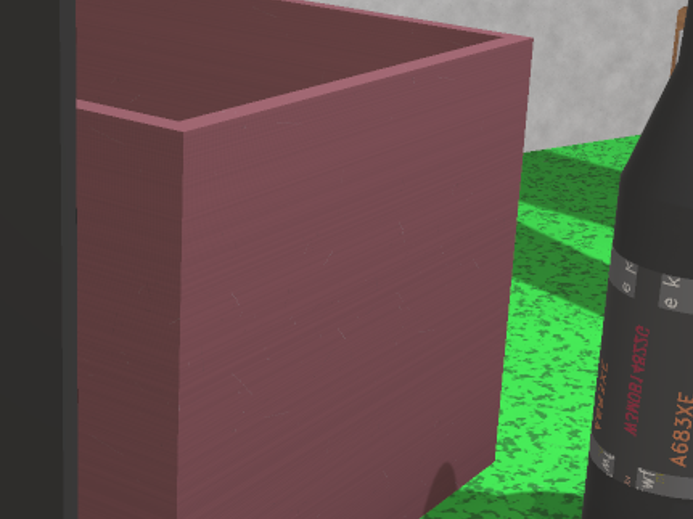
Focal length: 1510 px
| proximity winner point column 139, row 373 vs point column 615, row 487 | point column 139, row 373 |
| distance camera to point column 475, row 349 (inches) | 22.0 |
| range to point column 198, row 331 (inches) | 16.0 |
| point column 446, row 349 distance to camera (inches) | 21.2 |
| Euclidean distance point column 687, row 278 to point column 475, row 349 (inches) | 4.5 |
